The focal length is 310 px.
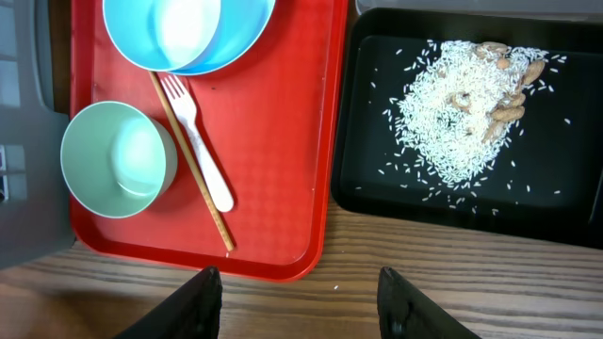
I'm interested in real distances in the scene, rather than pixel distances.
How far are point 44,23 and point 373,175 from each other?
1.320 feet

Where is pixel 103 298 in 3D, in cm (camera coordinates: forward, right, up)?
(37.9, -24.5, -16.2)

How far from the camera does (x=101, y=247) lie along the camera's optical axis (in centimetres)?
36.1

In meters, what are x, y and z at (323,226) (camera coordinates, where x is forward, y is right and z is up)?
(0.318, 0.026, -0.060)

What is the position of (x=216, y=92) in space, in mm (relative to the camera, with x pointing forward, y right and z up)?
(334, -90, 83)

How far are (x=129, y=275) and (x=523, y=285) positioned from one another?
44.3cm

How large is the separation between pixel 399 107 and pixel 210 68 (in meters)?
0.199

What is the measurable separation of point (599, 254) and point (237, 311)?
382 millimetres

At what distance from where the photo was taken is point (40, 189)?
0.333 metres

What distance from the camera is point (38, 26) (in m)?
0.331

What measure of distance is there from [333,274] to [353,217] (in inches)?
2.68

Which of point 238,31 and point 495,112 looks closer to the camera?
point 495,112

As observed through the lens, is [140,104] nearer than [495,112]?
No

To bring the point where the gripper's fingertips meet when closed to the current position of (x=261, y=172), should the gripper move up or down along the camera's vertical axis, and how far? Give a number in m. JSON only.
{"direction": "up", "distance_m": 0.031}

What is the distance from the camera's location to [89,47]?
34.6 centimetres

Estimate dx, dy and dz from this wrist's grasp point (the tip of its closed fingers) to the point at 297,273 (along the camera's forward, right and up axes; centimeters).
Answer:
(23.2, -0.1, -7.7)

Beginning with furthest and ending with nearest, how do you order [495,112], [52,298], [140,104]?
[52,298] > [140,104] > [495,112]

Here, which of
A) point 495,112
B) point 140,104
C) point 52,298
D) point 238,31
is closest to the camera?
point 495,112

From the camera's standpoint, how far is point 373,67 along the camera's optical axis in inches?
12.20

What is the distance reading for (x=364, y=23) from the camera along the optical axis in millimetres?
279

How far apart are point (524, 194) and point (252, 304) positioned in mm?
312

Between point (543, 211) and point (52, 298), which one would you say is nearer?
point (543, 211)

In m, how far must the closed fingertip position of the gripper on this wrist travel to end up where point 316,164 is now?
0.236

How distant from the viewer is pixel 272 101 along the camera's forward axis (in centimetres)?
32.7

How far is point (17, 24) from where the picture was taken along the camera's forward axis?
307mm

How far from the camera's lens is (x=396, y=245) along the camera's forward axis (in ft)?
1.070

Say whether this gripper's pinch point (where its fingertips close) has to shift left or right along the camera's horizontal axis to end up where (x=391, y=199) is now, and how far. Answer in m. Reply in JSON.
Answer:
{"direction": "right", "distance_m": 0.097}
